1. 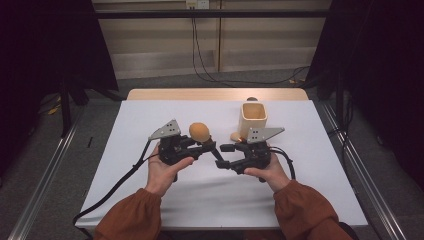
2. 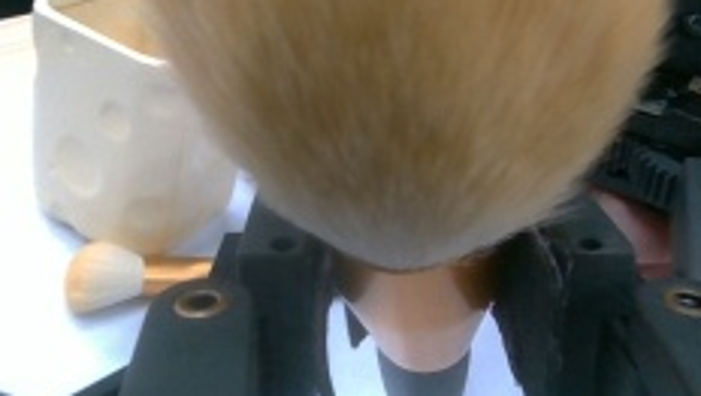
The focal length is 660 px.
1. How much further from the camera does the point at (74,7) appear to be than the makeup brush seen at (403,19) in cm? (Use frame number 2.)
23.8
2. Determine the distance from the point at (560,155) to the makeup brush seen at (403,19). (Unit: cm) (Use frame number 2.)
2.1
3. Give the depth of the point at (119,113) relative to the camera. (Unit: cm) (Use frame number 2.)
26.8
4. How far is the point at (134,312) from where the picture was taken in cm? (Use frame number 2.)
29.2
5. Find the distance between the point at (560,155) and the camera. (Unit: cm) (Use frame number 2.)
6.1
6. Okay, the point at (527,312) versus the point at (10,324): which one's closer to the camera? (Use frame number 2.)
point at (527,312)
